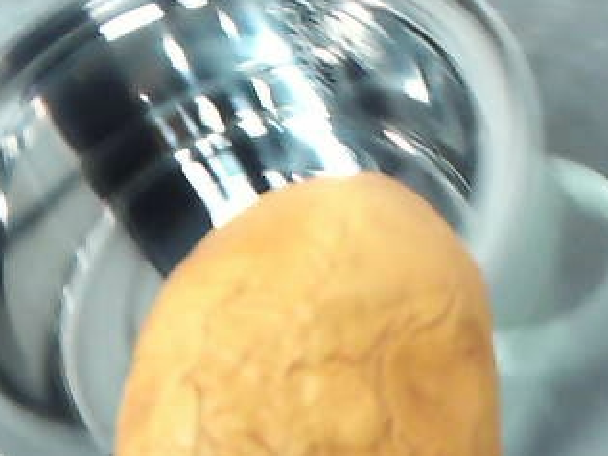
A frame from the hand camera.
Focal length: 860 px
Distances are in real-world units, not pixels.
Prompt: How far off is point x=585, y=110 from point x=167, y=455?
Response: Approximately 0.397 m.

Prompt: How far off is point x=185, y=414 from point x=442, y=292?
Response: Approximately 0.034 m.

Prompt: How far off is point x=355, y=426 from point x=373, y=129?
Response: Approximately 0.307 m.

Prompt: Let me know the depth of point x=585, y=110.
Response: Approximately 0.447 m.

